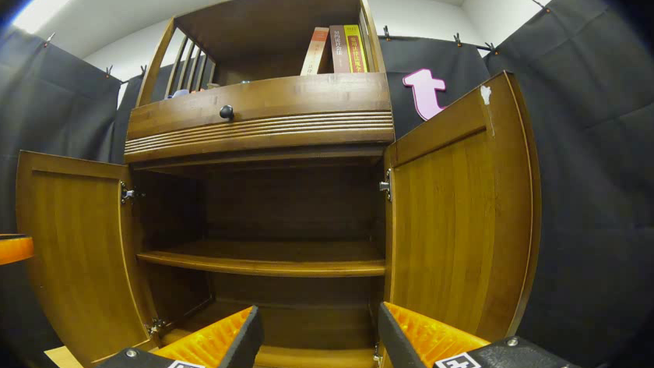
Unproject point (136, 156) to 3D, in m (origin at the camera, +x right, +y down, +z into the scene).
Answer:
(-0.411, -0.072, 0.423)

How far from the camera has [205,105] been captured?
0.428 meters

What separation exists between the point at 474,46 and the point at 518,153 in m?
1.360

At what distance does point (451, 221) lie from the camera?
8.46 inches

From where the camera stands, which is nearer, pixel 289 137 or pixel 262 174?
pixel 289 137

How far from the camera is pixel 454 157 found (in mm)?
206

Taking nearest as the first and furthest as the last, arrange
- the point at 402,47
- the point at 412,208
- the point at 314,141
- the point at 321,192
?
1. the point at 412,208
2. the point at 314,141
3. the point at 321,192
4. the point at 402,47

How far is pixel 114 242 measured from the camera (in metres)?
0.390

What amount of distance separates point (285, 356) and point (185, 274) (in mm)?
410

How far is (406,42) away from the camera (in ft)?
3.315

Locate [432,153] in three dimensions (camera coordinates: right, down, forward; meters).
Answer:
(0.114, -0.037, 0.251)

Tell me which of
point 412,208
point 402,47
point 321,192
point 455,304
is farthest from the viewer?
point 402,47

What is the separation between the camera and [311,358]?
460mm

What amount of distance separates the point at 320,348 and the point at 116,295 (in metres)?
0.531

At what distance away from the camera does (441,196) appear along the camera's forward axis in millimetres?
235

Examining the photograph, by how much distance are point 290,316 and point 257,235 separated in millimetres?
329

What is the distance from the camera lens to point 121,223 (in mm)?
406

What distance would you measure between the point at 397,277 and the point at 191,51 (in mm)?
953

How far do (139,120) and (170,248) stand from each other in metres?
0.385

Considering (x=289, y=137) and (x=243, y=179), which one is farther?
(x=243, y=179)

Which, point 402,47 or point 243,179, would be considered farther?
point 402,47

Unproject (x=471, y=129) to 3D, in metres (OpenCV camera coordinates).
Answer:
(0.115, -0.050, 0.171)

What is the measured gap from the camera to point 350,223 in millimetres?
776
